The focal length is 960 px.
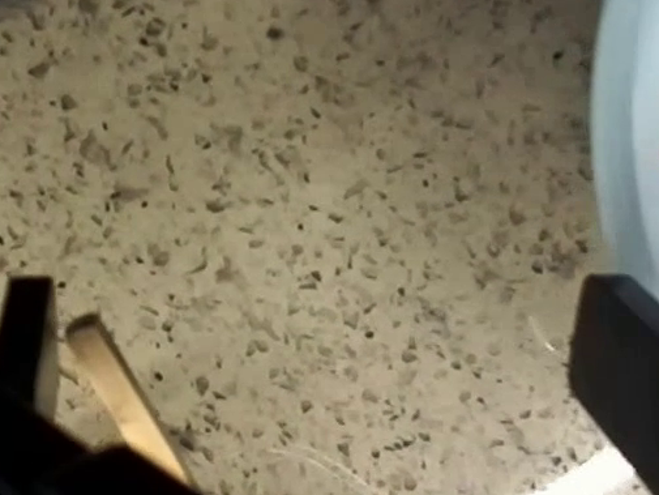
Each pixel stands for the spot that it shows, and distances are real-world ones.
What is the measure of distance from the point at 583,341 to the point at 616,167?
30 mm

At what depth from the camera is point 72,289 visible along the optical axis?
0.799 feet

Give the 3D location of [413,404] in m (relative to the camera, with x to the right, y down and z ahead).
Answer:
(0.020, 0.040, 0.256)

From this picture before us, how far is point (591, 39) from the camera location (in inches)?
10.01

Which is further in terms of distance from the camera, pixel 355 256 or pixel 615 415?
pixel 355 256

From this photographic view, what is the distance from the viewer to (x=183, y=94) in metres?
0.24

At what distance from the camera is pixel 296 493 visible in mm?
254

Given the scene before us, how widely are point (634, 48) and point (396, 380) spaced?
11.2 cm

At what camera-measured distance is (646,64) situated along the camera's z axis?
0.23 metres

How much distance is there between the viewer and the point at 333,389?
253mm

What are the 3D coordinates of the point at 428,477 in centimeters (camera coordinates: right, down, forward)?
(2.4, 5.9, 25.8)

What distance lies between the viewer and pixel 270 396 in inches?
9.90

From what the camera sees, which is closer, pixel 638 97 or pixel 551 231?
pixel 638 97

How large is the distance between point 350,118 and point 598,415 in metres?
0.11

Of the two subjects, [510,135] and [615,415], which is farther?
[510,135]

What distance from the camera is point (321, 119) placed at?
0.25 metres

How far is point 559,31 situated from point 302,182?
0.241 ft

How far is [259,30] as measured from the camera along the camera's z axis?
244 mm

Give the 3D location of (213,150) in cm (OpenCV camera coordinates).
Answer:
(-3.0, -2.5, 24.5)

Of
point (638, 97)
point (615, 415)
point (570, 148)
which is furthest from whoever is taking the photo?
point (570, 148)

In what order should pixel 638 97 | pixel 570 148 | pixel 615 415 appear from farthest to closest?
1. pixel 570 148
2. pixel 638 97
3. pixel 615 415

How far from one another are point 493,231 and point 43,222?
4.54 inches

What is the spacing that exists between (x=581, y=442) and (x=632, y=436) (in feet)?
0.36
